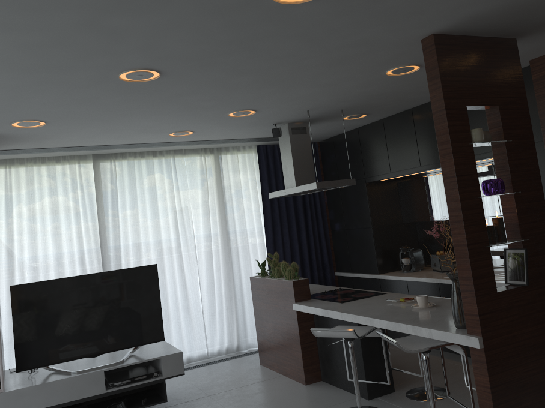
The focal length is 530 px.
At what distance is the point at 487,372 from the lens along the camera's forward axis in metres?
3.07

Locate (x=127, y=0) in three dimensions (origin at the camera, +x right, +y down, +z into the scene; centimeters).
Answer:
(-61, -86, 218)

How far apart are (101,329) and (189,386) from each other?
4.18 ft

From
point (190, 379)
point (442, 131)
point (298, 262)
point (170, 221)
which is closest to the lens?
point (442, 131)

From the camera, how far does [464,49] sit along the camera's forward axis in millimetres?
3226

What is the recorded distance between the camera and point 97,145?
549 centimetres

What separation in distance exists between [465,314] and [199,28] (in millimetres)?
2205

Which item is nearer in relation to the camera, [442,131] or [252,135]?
[442,131]

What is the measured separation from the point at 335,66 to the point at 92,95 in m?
1.67

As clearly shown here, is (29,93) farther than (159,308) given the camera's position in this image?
No

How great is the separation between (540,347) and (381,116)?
3189 millimetres

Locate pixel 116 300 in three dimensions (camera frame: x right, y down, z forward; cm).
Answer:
(-139, 86, 481)

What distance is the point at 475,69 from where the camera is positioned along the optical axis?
10.7ft

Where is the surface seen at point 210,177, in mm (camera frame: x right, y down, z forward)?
(-788, -339, 6687)

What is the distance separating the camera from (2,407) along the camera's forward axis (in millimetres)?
4191

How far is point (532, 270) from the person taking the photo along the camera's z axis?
3300mm

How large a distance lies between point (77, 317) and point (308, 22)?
3.32 metres

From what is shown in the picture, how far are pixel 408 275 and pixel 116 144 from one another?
138 inches

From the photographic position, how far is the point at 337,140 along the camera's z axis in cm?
687

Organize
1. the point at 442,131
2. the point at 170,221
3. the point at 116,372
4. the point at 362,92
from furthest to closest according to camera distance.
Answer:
1. the point at 170,221
2. the point at 116,372
3. the point at 362,92
4. the point at 442,131

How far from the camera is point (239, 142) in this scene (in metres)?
6.46

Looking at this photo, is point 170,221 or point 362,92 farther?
point 170,221

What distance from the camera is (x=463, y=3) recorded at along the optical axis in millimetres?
2699
